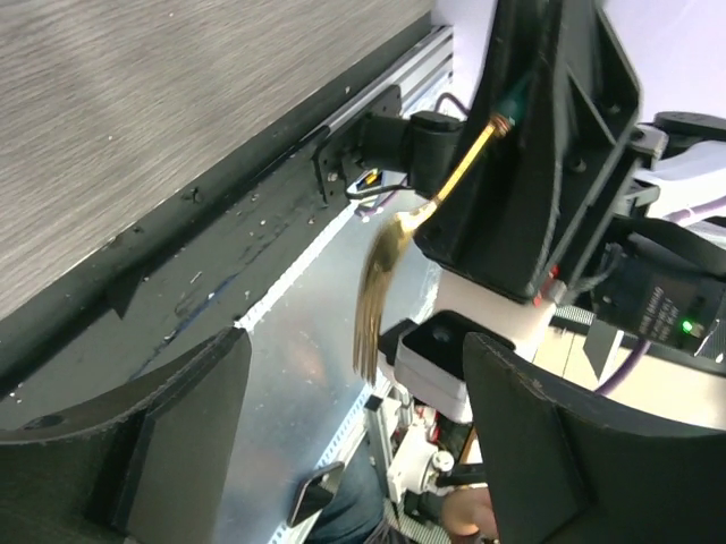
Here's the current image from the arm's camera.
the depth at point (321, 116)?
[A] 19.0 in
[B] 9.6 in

[A] 19.0 in

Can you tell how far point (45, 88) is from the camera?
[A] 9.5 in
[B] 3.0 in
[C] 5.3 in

[A] 9.5 in

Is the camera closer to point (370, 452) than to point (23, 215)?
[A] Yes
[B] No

[B] No

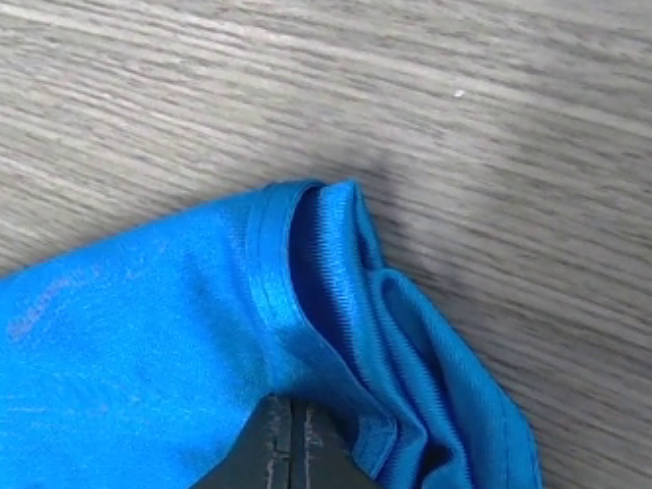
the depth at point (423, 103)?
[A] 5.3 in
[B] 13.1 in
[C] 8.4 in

[A] 5.3 in

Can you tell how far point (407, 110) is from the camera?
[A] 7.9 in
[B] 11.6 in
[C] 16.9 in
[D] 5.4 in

[D] 5.4 in

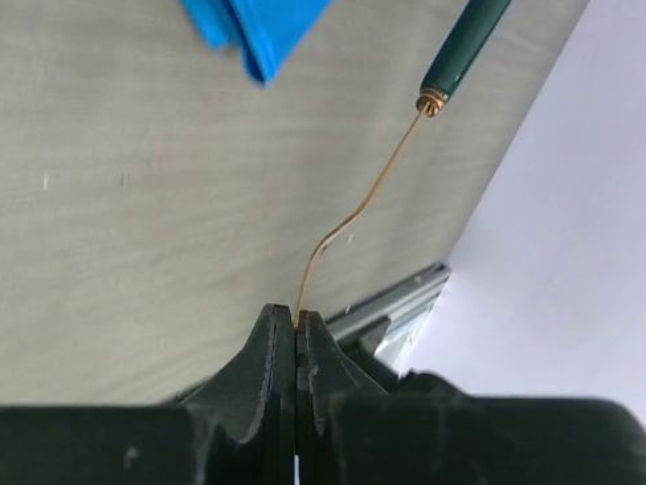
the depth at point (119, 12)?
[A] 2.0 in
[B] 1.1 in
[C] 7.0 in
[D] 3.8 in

[C] 7.0 in

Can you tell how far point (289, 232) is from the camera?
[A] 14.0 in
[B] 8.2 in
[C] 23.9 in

[A] 14.0 in

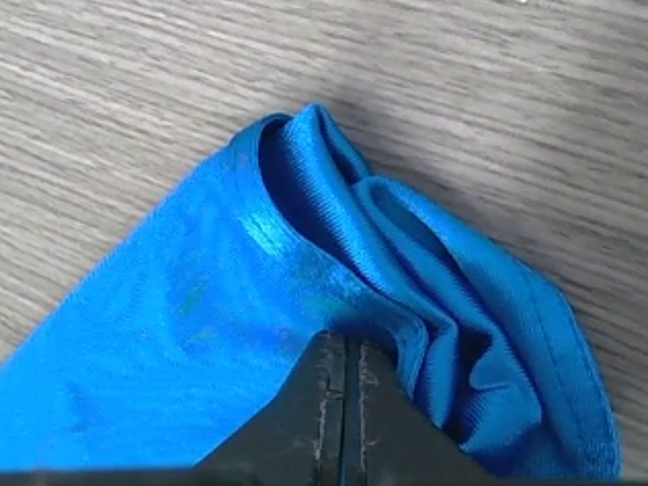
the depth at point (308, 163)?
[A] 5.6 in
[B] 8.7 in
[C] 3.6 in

[A] 5.6 in

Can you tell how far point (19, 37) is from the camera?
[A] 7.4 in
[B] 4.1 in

[A] 7.4 in

